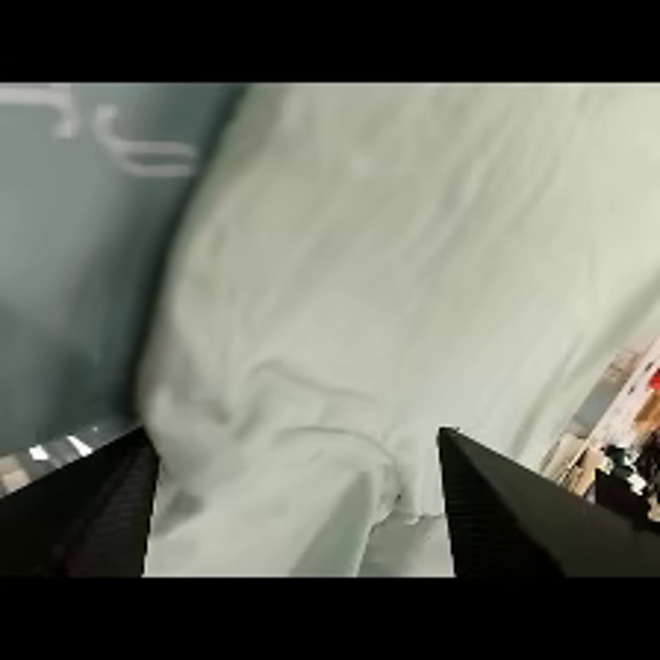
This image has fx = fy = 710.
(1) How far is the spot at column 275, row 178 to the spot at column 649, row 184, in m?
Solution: 0.33 metres
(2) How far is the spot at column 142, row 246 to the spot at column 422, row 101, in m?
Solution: 0.10 metres
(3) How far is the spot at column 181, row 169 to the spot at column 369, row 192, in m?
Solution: 0.08 metres
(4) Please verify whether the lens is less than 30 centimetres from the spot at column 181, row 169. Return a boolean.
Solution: True
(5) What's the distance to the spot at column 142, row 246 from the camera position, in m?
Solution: 0.15 metres
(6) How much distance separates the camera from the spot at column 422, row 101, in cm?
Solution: 21 centimetres
